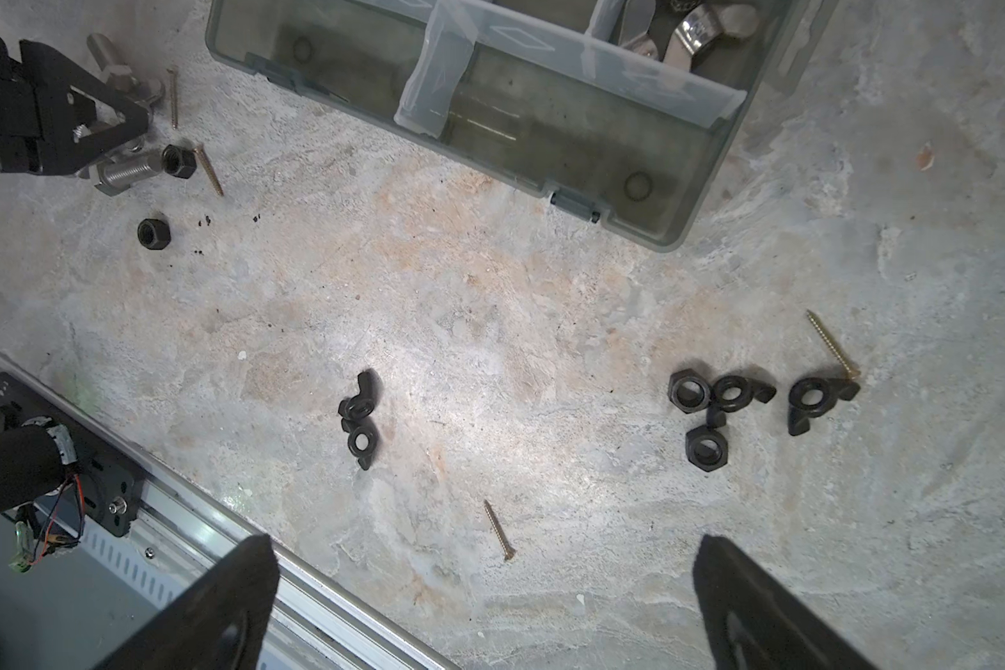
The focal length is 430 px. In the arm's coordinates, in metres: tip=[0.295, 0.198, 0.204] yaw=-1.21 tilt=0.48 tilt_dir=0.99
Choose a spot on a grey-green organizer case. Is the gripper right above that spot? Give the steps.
Grey-green organizer case: pixel (318, 18)
Where the gripper would land: (564, 373)
Error right in the image ≈ -0.166 m
Error up in the image ≈ 0.221 m
Image right, in the arm's axes = (cos(yaw), sin(yaw)) = (cos(-1.21), sin(-1.21)) = (0.353, -0.936)
Image up, in the arm's axes = (-sin(yaw), cos(yaw)) = (0.936, 0.353)
Move = error right * image right + error up * image up = -0.166 * (0.353, -0.936) + 0.221 * (0.936, 0.353) = (0.148, 0.233) m
Goal = tip + move = (0.295, 0.198) + (0.148, 0.233) = (0.443, 0.431) m
Length of the move = sqrt(0.148^2 + 0.233^2) = 0.276 m
Lined up (within 0.02 m)? 0.276 >= 0.02, so no
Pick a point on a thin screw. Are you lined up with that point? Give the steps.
Thin screw: pixel (497, 527)
Where the gripper would land: (564, 373)
Error right in the image ≈ -0.047 m
Error up in the image ≈ -0.106 m
Image right, in the arm's axes = (cos(yaw), sin(yaw)) = (cos(-1.21), sin(-1.21)) = (0.353, -0.936)
Image up, in the arm's axes = (-sin(yaw), cos(yaw)) = (0.936, 0.353)
Move = error right * image right + error up * image up = -0.047 * (0.353, -0.936) + (-0.106) * (0.936, 0.353) = (-0.116, 0.007) m
Goal = tip + move = (0.295, 0.198) + (-0.116, 0.007) = (0.179, 0.205) m
Length of the move = sqrt((-0.116)^2 + 0.007^2) = 0.116 m
Lined up (within 0.02 m)? 0.116 >= 0.02, so no
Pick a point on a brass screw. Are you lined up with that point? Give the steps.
Brass screw: pixel (202, 159)
Where the gripper would land: (564, 373)
Error right in the image ≈ -0.275 m
Error up in the image ≈ 0.143 m
Image right, in the arm's axes = (cos(yaw), sin(yaw)) = (cos(-1.21), sin(-1.21)) = (0.353, -0.936)
Image up, in the arm's axes = (-sin(yaw), cos(yaw)) = (0.936, 0.353)
Move = error right * image right + error up * image up = -0.275 * (0.353, -0.936) + 0.143 * (0.936, 0.353) = (0.037, 0.308) m
Goal = tip + move = (0.295, 0.198) + (0.037, 0.308) = (0.332, 0.506) m
Length of the move = sqrt(0.037^2 + 0.308^2) = 0.310 m
Lined up (within 0.02 m)? 0.310 >= 0.02, so no
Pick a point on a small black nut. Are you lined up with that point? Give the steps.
Small black nut: pixel (151, 231)
Where the gripper would land: (564, 373)
Error right in the image ≈ -0.323 m
Error up in the image ≈ 0.094 m
Image right, in the arm's axes = (cos(yaw), sin(yaw)) = (cos(-1.21), sin(-1.21)) = (0.353, -0.936)
Image up, in the arm's axes = (-sin(yaw), cos(yaw)) = (0.936, 0.353)
Move = error right * image right + error up * image up = -0.323 * (0.353, -0.936) + 0.094 * (0.936, 0.353) = (-0.026, 0.336) m
Goal = tip + move = (0.295, 0.198) + (-0.026, 0.336) = (0.269, 0.534) m
Length of the move = sqrt((-0.026)^2 + 0.336^2) = 0.337 m
Lined up (within 0.02 m)? 0.337 >= 0.02, so no
